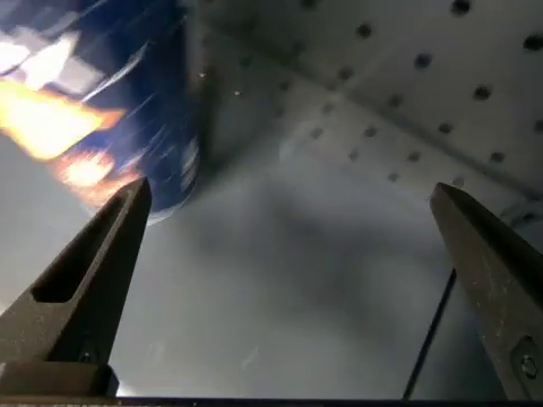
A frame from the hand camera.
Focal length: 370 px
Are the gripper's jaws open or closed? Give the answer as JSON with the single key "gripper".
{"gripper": "open"}

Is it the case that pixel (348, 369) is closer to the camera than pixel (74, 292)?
No

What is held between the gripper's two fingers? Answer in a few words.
Nothing

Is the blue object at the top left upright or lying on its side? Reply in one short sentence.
The blue object is standing upright.

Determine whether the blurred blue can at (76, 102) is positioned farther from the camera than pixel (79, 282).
Yes

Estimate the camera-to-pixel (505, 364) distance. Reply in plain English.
The estimated depth of pixel (505, 364) from the camera is 8.5 cm.

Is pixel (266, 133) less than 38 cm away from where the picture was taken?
Yes

